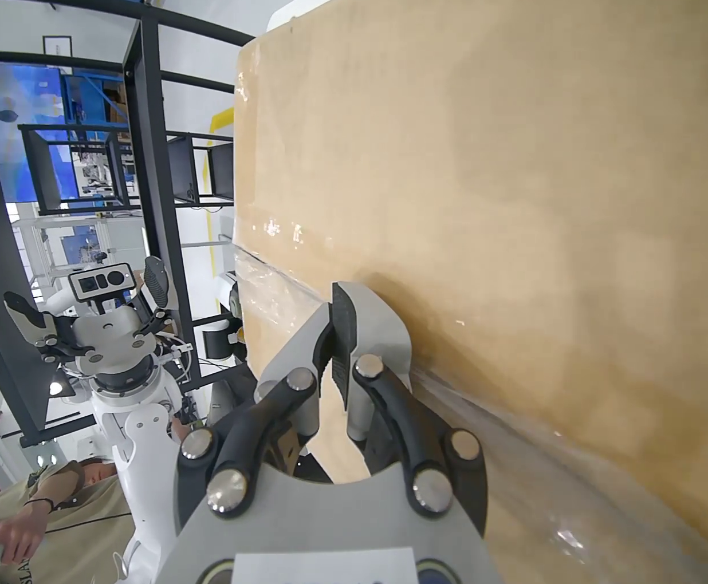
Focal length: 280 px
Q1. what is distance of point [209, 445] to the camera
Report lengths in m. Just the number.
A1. 0.066

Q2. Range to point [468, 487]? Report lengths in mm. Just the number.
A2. 63

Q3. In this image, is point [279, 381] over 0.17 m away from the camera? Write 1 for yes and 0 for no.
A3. 0

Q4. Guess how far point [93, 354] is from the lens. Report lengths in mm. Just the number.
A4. 252

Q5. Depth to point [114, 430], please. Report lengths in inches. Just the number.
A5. 13.0

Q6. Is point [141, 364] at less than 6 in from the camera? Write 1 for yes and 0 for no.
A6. 0

